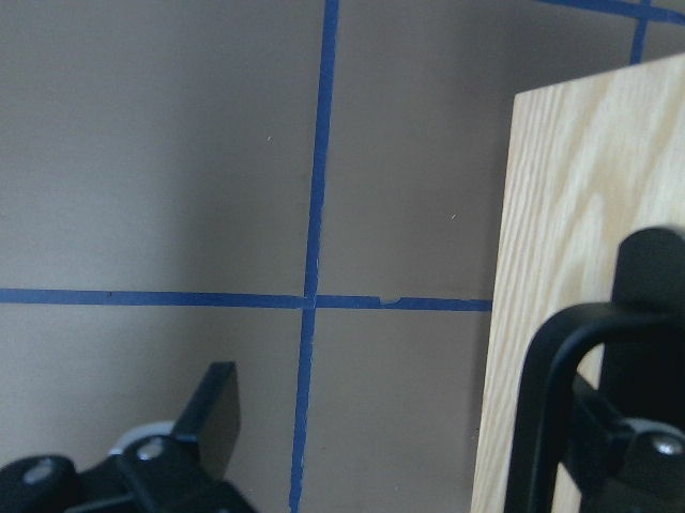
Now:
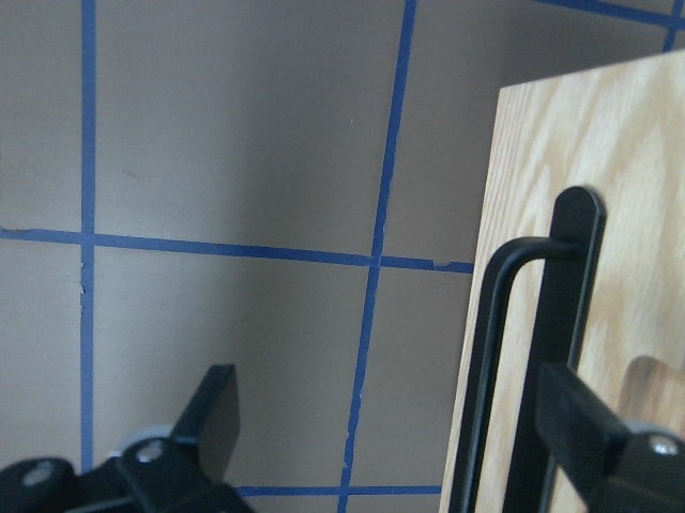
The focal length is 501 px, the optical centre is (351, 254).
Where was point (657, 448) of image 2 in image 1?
on the gripper
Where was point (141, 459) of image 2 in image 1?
on the gripper
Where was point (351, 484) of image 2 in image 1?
out of view
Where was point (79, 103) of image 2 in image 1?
out of view
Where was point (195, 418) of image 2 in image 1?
on the gripper
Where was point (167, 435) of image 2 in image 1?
on the gripper
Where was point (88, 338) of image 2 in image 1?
out of view
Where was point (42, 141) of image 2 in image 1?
out of view
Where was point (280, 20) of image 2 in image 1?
out of view
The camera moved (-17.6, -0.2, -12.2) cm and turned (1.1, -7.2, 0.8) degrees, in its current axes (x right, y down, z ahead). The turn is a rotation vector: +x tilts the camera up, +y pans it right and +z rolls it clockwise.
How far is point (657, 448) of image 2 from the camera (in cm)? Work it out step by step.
In image 1: it moves with the camera, so can't triangulate
Estimated depth ≈ 9.9 cm
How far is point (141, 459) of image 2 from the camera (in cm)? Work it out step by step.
In image 1: it moves with the camera, so can't triangulate
Estimated depth ≈ 9.7 cm
